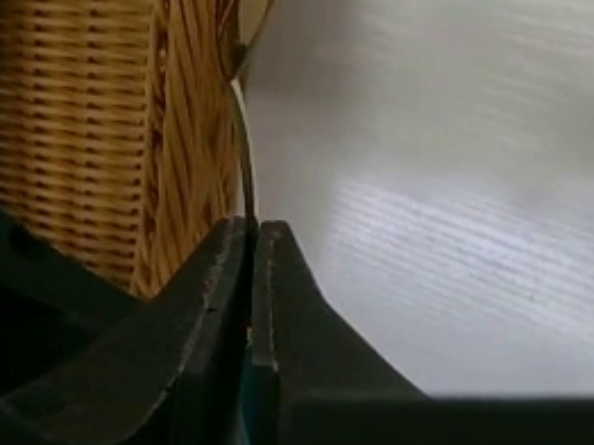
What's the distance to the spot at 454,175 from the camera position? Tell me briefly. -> The z-distance from the camera to the spot at 454,175 is 28.2 cm.
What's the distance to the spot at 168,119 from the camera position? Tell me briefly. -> The z-distance from the camera to the spot at 168,119 is 25.0 cm.
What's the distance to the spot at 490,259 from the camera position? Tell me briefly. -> The z-distance from the camera to the spot at 490,259 is 28.5 cm.
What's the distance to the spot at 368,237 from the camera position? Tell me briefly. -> The z-distance from the camera to the spot at 368,237 is 30.4 cm.
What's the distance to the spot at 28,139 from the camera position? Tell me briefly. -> The z-distance from the camera to the spot at 28,139 is 35.5 cm.
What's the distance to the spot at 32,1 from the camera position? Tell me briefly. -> The z-distance from the camera to the spot at 32,1 is 33.0 cm.
